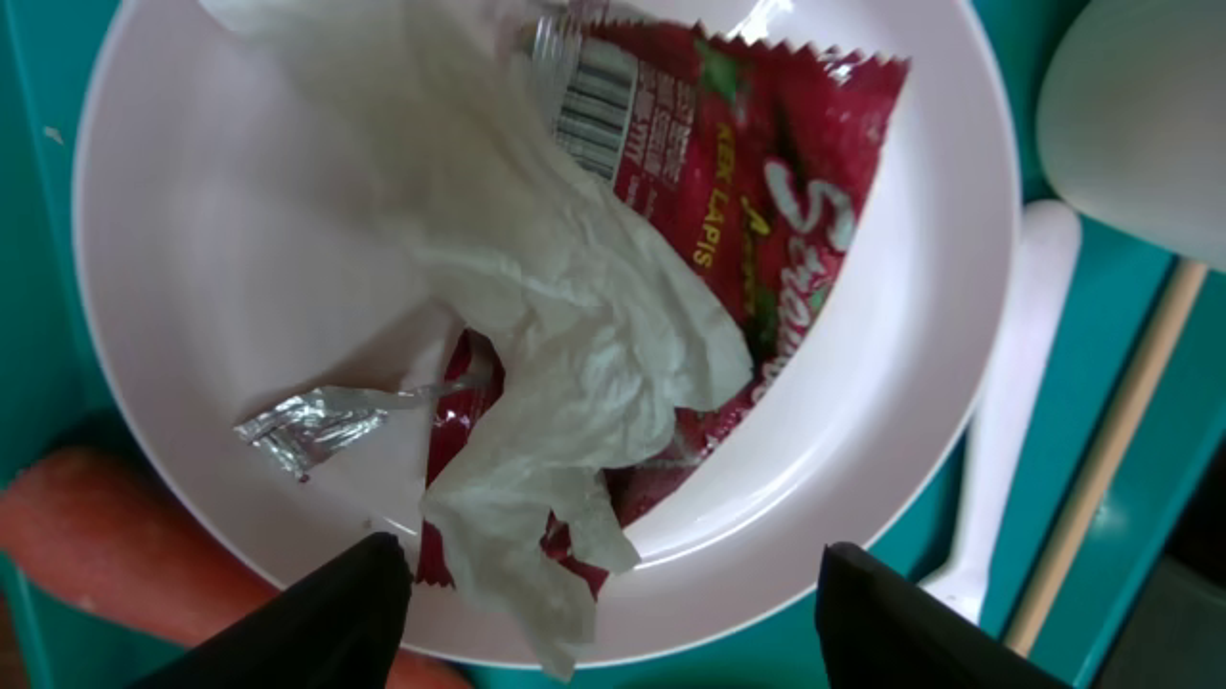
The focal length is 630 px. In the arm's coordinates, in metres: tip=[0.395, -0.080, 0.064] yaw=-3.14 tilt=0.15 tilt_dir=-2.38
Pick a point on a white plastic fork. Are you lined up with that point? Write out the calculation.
White plastic fork: at (1048, 245)
Spot straight below the gripper: (597, 495)
Offset right in the picture: about 0.111 m
Offset up in the picture: about 0.038 m
Picture right, in the arm's axes = (cos(yaw), sin(yaw)) = (cos(-3.14), sin(-3.14)) = (-1.000, -0.002)
Picture up, in the arm's axes = (-sin(yaw), cos(yaw)) = (0.002, -1.000)
Move = offset right * picture right + offset up * picture up = 0.111 * (-1.000, -0.002) + 0.038 * (0.002, -1.000) = (-0.111, -0.038) m
Target = tip + move = (0.395, -0.080) + (-0.111, -0.038) = (0.284, -0.118) m
Length of the move = sqrt((-0.111)^2 + (-0.038)^2) = 0.117 m
Lined up (within 0.02 m)? 0.117 >= 0.02, so no
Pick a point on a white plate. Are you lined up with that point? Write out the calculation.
White plate: at (249, 289)
Spot straight below the gripper: (597, 495)
Offset right in the picture: about -0.073 m
Offset up in the picture: about 0.028 m
Picture right, in the arm's axes = (cos(yaw), sin(yaw)) = (cos(-3.14), sin(-3.14)) = (-1.000, -0.002)
Picture up, in the arm's axes = (-sin(yaw), cos(yaw)) = (0.002, -1.000)
Move = offset right * picture right + offset up * picture up = -0.073 * (-1.000, -0.002) + 0.028 * (0.002, -1.000) = (0.073, -0.028) m
Target = tip + move = (0.395, -0.080) + (0.073, -0.028) = (0.468, -0.108) m
Length of the move = sqrt(0.073^2 + (-0.028)^2) = 0.078 m
Lined up (within 0.02 m)? 0.078 >= 0.02, so no
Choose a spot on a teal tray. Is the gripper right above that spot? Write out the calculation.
Teal tray: at (83, 653)
Spot straight below the gripper: (597, 495)
Offset right in the picture: about -0.132 m
Offset up in the picture: about -0.070 m
Picture right, in the arm's axes = (cos(yaw), sin(yaw)) = (cos(-3.14), sin(-3.14)) = (-1.000, -0.002)
Picture up, in the arm's axes = (-sin(yaw), cos(yaw)) = (0.002, -1.000)
Move = offset right * picture right + offset up * picture up = -0.132 * (-1.000, -0.002) + (-0.070) * (0.002, -1.000) = (0.132, 0.070) m
Target = tip + move = (0.395, -0.080) + (0.132, 0.070) = (0.527, -0.010) m
Length of the move = sqrt(0.132^2 + 0.070^2) = 0.149 m
Lined up (within 0.02 m)? 0.149 >= 0.02, so no
